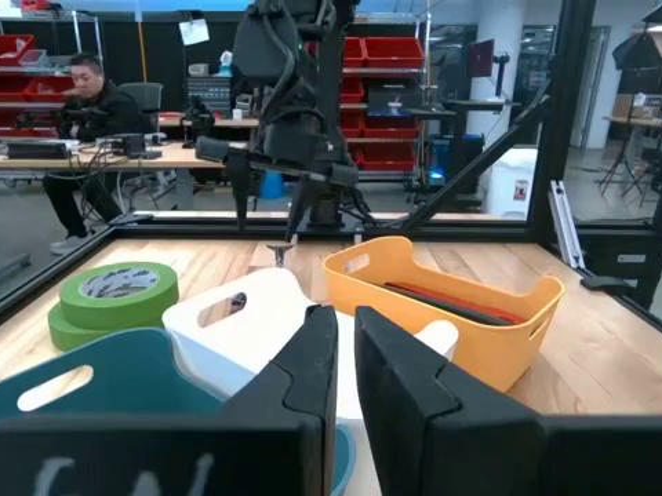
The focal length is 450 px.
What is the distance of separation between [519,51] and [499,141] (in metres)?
4.028

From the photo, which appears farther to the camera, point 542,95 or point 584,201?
point 584,201

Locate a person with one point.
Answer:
(90, 102)

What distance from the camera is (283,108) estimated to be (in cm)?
45.4

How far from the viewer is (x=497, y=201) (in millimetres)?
3755

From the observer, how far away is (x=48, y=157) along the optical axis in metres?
2.003

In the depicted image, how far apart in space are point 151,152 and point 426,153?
96.62 inches

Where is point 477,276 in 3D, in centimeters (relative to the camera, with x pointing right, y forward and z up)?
(20.3, 63.0, -3.9)

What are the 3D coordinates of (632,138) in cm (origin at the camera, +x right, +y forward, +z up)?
(270.5, 414.1, 98.7)

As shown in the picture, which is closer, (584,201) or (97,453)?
(97,453)

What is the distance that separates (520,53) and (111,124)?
3.582 meters

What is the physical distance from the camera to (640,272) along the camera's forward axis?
78.5 cm

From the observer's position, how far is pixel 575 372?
42.4 cm

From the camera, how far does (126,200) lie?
2.902 metres

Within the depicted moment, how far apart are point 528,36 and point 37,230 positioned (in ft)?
14.821

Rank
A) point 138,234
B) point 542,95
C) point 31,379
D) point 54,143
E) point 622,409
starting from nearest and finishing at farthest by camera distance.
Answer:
1. point 31,379
2. point 622,409
3. point 542,95
4. point 138,234
5. point 54,143

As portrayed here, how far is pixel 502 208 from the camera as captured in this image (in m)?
3.748

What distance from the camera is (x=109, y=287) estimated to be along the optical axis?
0.455 meters
